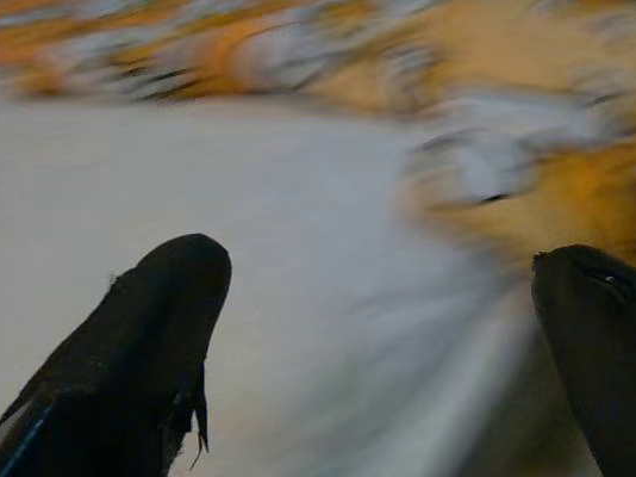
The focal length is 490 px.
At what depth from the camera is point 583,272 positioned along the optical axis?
83 millimetres

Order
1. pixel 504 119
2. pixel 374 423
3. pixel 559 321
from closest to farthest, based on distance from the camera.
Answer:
pixel 559 321
pixel 374 423
pixel 504 119

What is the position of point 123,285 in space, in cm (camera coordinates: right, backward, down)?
(-3.1, -7.9, 0.8)

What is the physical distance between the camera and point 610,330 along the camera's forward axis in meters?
0.073

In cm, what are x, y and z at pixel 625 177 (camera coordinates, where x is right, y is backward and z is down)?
(29.9, -45.5, -5.9)

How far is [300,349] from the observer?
0.344m

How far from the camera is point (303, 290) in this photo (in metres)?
0.369

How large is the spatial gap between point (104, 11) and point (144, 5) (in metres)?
0.079

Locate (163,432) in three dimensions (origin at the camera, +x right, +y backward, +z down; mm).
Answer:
(-22, -73, 28)

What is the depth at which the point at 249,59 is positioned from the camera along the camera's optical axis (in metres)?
0.579

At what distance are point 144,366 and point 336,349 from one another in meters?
0.295

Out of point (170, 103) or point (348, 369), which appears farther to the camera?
point (170, 103)

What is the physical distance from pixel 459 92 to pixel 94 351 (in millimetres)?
500

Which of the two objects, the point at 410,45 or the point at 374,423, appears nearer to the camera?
the point at 374,423

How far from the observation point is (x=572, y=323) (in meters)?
0.084

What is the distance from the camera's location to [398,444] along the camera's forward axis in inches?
12.59

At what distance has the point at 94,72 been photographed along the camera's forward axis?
0.647m

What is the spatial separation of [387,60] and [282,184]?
0.217 meters

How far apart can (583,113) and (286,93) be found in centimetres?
33.2

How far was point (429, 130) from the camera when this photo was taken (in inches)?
19.39

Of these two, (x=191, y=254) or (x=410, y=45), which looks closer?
(x=191, y=254)

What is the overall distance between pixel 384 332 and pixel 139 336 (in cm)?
31.8

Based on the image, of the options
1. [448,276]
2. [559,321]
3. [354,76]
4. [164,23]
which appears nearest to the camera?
[559,321]
